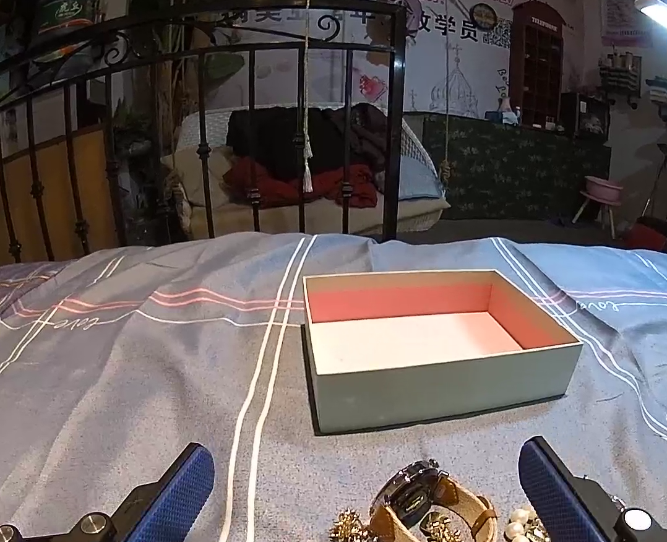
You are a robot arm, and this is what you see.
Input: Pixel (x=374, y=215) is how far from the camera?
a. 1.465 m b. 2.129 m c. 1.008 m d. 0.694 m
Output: a.
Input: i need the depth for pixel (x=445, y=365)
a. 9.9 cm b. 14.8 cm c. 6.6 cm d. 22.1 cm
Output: d.
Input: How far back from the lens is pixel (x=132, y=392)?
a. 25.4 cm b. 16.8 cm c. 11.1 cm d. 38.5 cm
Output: a.
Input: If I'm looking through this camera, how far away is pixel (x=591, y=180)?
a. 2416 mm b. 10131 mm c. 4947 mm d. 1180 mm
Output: a.
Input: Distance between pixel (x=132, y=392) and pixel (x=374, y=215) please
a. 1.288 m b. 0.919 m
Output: a.
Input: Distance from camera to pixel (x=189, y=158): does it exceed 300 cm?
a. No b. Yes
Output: a.
